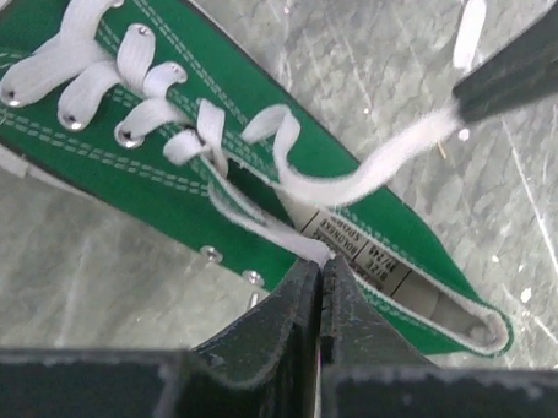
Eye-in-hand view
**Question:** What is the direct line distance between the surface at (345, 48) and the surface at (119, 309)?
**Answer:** Roughly 15.5 cm.

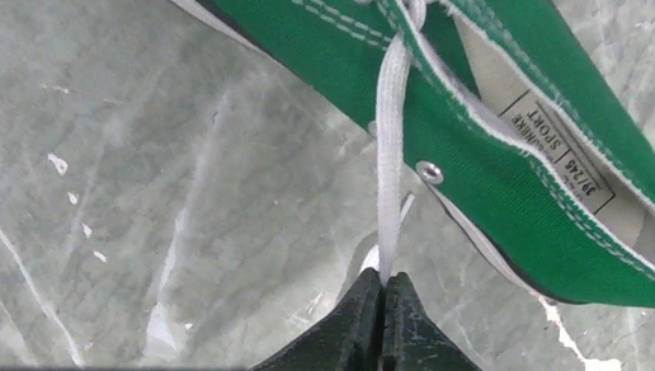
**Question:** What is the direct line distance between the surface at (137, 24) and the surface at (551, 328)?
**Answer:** Roughly 18.4 cm.

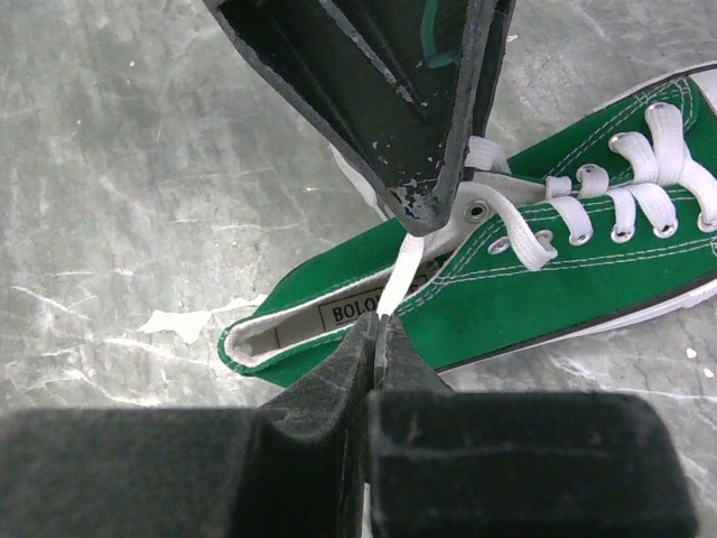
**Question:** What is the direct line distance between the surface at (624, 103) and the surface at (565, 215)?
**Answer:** Roughly 6.8 cm.

